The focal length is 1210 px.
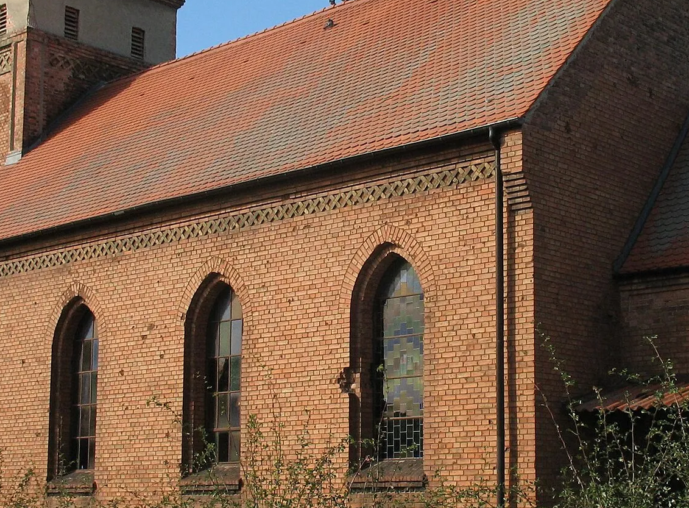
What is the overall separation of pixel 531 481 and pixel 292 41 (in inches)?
437

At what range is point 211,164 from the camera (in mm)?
18418

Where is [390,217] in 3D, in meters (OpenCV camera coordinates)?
(0.59, -0.46, 15.36)

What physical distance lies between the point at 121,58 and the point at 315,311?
13.3 meters

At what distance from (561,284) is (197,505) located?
610 centimetres

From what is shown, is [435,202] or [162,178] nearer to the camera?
[435,202]

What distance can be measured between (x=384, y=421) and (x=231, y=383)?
3093 mm

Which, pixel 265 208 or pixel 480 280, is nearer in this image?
pixel 480 280

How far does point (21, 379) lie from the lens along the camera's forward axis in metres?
21.0

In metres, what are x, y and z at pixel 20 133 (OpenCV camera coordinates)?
(-6.58, -2.45, 25.27)

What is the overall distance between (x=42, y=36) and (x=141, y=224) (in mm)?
8749

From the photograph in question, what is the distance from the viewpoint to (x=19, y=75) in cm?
2572

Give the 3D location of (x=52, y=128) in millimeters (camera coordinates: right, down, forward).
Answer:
(-6007, -2580, 25535)

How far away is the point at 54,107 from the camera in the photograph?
85.4 feet

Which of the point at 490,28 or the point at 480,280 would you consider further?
the point at 490,28

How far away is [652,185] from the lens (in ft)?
52.7

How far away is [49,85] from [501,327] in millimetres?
15107

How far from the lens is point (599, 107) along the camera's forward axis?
15397 mm

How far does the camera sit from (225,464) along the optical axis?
688 inches

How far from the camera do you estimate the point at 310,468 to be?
41.3ft

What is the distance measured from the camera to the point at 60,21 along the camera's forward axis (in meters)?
26.6
